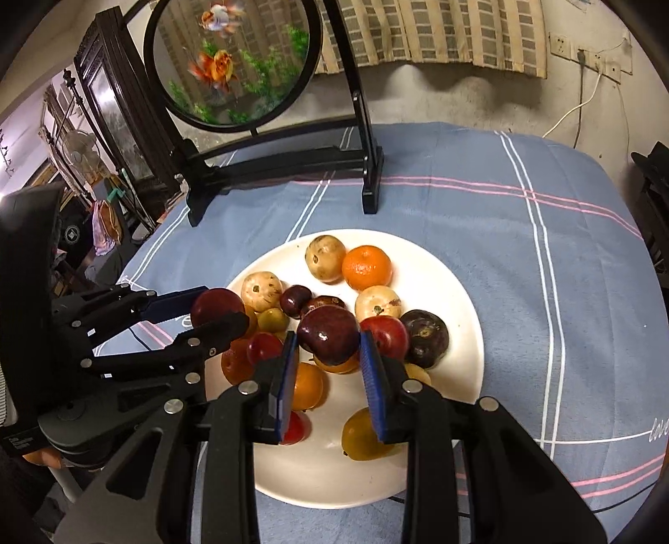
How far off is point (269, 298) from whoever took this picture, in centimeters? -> 23.9
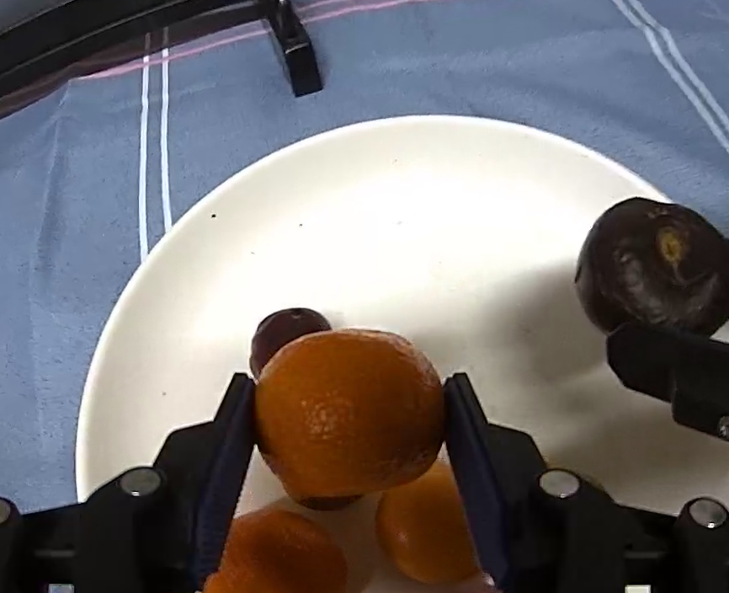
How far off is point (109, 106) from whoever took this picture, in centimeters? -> 26.9
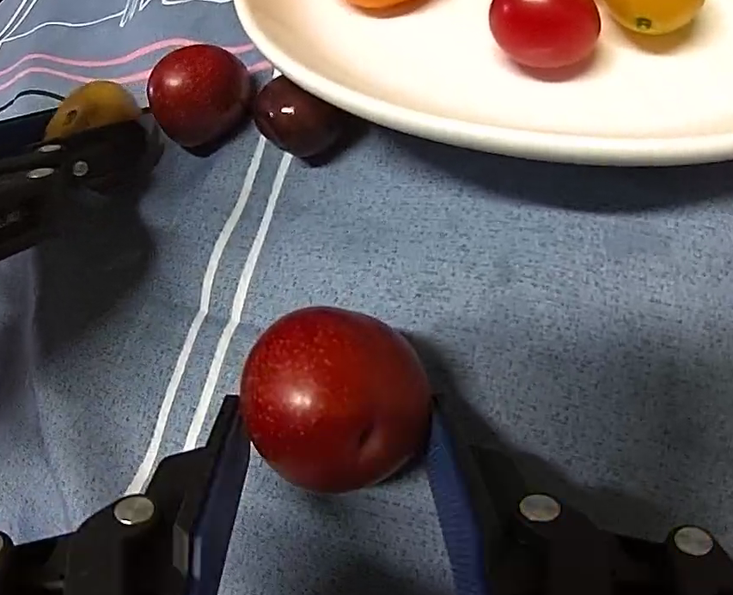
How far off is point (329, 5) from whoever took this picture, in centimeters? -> 17.4
